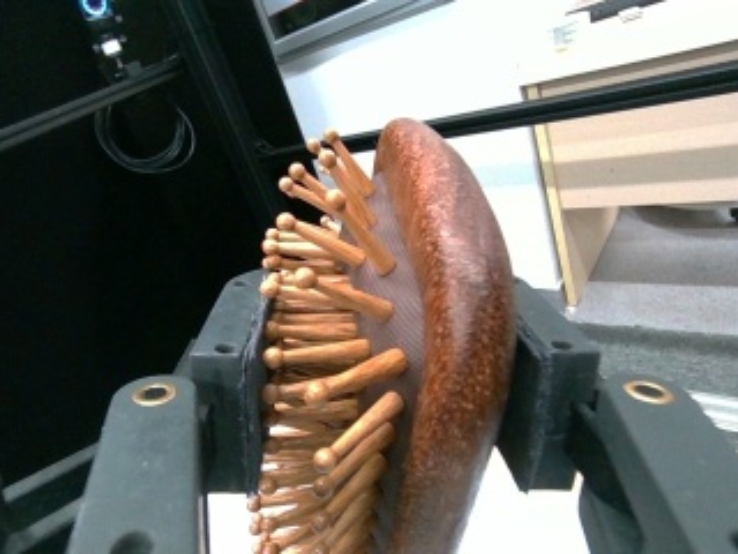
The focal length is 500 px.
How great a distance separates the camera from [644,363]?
1.279 meters

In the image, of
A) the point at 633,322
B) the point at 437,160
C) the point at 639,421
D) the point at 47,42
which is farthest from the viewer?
the point at 633,322

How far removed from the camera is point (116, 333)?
1285mm

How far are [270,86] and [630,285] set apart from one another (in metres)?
1.178

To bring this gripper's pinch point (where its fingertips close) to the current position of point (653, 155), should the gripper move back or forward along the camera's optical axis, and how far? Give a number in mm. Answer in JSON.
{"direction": "forward", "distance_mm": 1086}

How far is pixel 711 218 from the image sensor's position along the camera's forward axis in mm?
1685

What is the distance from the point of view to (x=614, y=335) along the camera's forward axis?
138.6 centimetres

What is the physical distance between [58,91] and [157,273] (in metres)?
0.514

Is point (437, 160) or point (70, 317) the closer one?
point (437, 160)

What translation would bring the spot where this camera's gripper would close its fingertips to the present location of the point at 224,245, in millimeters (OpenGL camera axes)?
(-443, 102, -1394)

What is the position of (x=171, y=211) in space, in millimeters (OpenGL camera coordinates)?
(-564, 188, -1387)

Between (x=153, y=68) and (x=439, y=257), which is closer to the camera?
(x=439, y=257)

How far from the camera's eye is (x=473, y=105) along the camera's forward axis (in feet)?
4.233

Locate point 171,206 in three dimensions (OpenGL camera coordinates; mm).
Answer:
(-563, 201, -1385)

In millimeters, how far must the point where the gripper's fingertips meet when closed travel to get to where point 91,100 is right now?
1281

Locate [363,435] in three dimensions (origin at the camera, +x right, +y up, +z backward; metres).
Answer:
(-0.001, -0.025, -0.078)

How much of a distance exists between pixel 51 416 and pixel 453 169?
139.0 cm

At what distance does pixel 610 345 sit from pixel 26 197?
1.491 m

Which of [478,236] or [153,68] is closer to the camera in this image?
[478,236]

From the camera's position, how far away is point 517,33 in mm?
1173

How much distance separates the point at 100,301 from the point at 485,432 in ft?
4.518

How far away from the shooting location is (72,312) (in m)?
1.192

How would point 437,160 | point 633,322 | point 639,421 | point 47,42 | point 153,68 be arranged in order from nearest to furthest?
point 639,421 < point 437,160 < point 47,42 < point 153,68 < point 633,322

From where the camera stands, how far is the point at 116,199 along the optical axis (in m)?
1.265

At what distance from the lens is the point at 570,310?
1.524 metres

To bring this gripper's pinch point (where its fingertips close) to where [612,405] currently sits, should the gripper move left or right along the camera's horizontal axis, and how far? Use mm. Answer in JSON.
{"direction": "right", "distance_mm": 33}

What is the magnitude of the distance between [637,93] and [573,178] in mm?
485
